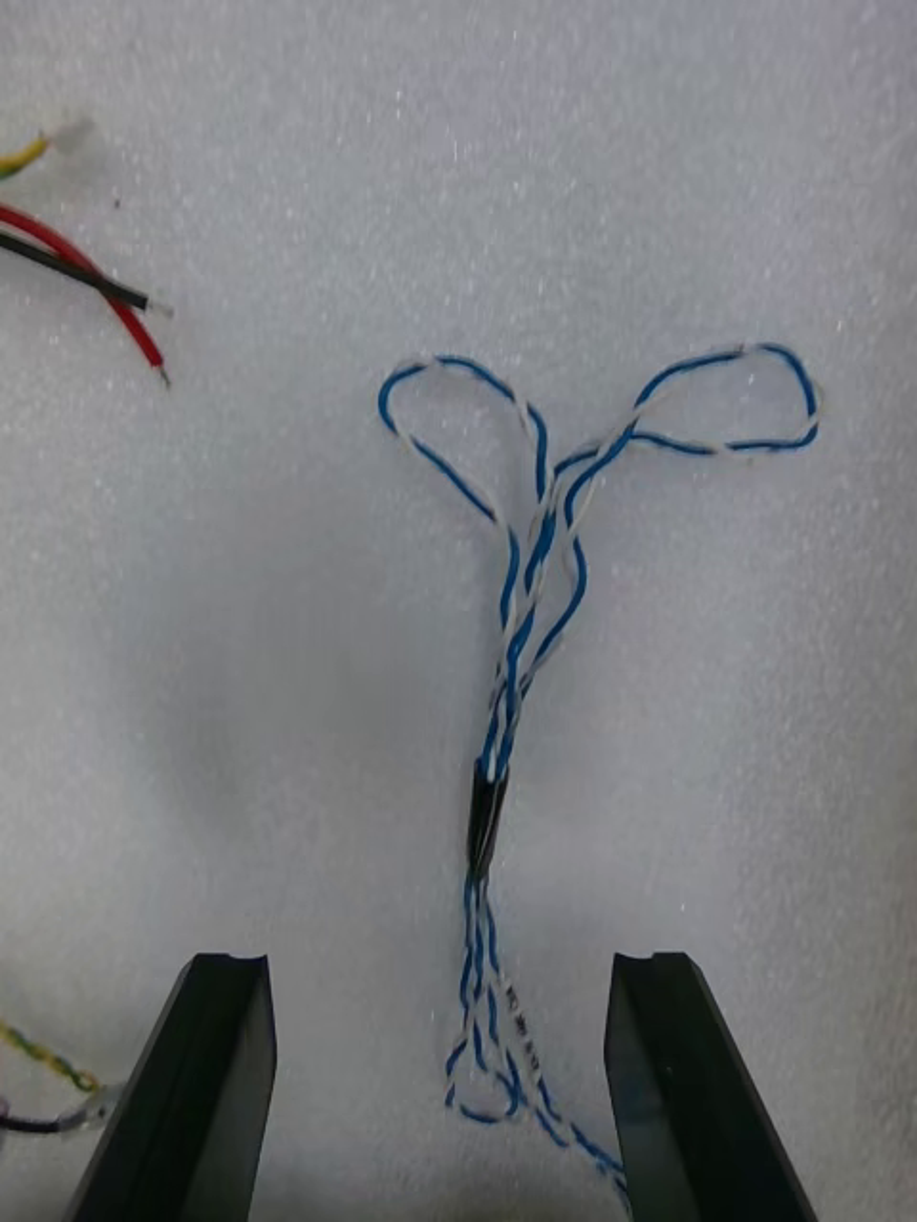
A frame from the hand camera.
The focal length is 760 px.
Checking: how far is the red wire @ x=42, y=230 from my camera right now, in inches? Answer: ~3.6 inches
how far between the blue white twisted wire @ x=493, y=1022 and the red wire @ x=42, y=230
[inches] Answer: ~5.6 inches
